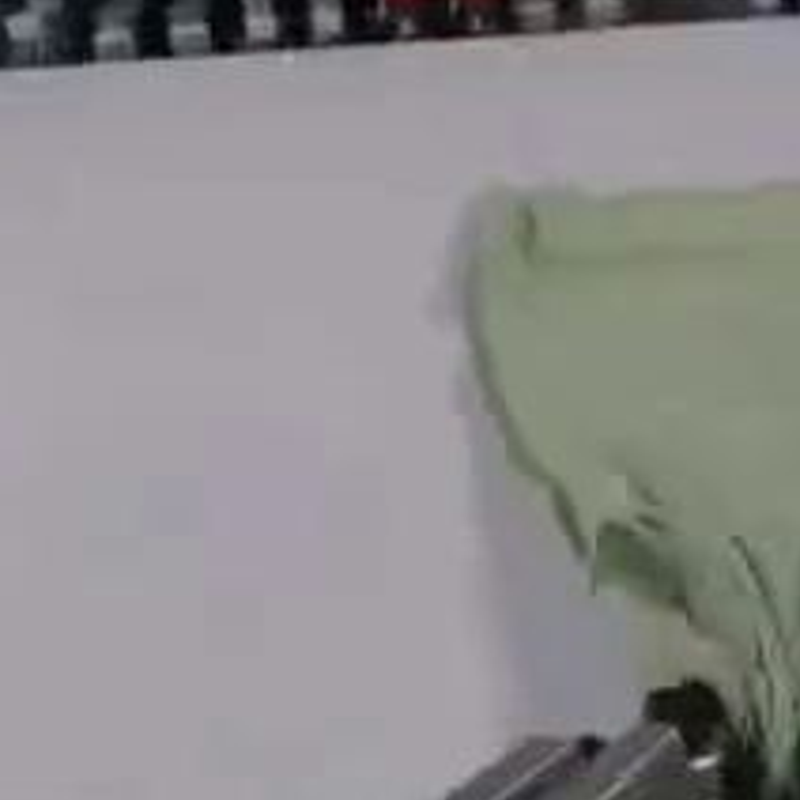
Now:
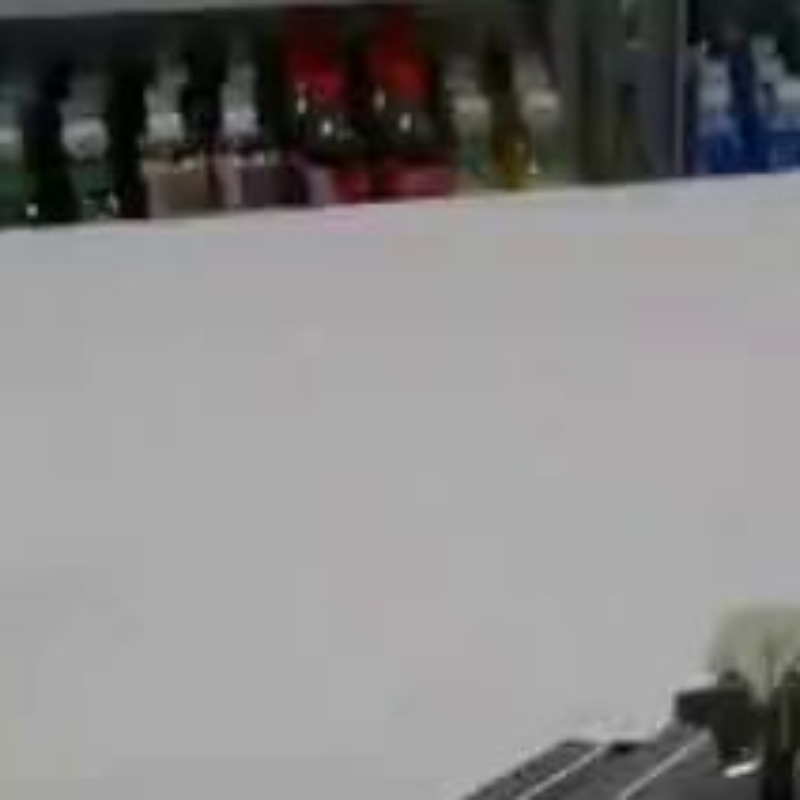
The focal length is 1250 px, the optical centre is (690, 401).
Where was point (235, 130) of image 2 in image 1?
[322, 28]
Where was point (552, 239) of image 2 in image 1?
[593, 68]
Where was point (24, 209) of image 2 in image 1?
hidden
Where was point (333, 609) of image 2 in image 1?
[415, 299]
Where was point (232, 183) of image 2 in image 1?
hidden
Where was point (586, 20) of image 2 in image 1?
out of view
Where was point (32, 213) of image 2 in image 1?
hidden
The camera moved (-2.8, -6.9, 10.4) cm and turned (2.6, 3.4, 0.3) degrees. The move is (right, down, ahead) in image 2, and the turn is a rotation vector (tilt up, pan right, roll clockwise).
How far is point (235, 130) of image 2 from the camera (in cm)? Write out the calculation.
Match in image 1: (322, 28)
Lens distortion: small
Without the rotation = (322, 28) rotated by (-2.6, -3.4, -0.3) degrees = (243, 85)
Disparity in y = 85 - 130 = -45 px
Pixels from centre = 85 - 401 = -316 px
Depth = (focal length * move down - pixels from centre * move ahead) / disparity = (1250 * (-6.9) - (-316) * 10.4) / (-45) = (-8625 - (-3286.4)) / (-45) = -5338.6 / (-45) = 118.6 cm
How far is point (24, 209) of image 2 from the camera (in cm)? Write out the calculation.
Match in image 1: hidden, so can't triangulate
Depth by eye ≈ 114.8 cm
